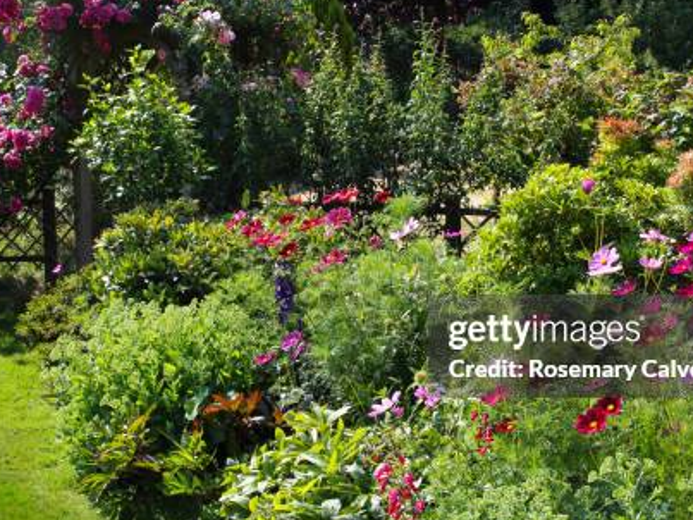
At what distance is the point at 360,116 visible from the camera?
22.2ft

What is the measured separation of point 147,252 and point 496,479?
3144 mm

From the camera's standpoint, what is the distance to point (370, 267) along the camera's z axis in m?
4.06

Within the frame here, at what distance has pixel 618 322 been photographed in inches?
119

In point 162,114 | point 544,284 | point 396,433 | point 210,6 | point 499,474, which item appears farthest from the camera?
point 210,6

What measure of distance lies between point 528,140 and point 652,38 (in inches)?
255

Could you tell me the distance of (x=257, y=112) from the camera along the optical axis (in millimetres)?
6865

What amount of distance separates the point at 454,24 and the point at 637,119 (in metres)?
9.99

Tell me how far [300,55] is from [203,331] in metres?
4.06

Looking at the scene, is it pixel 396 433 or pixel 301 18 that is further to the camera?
pixel 301 18

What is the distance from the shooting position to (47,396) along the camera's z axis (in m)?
5.47

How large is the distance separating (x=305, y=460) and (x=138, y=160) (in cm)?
308

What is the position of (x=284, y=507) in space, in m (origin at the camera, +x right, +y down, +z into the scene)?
(-0.20, 0.78, 3.25)

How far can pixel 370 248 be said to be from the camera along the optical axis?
4.57 meters

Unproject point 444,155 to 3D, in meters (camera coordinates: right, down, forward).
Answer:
(0.63, -0.67, 6.57)

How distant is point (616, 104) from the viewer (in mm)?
5715

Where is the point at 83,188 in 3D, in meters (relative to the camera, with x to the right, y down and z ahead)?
(-2.00, -0.54, 7.76)

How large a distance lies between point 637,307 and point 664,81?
2799 mm

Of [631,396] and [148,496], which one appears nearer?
[631,396]

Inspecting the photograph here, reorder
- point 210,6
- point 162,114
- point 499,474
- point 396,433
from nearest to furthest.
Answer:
point 499,474 < point 396,433 < point 162,114 < point 210,6

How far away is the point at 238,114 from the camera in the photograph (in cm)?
700

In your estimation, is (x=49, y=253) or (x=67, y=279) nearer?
(x=67, y=279)

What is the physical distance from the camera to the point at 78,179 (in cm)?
778
